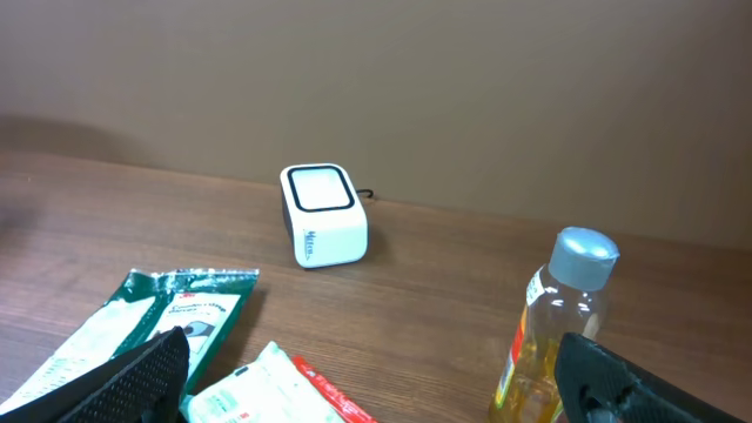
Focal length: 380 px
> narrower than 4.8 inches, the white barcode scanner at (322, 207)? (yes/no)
yes
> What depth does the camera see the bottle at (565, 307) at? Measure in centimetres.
21.7
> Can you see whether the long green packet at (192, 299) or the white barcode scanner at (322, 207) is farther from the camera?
white barcode scanner
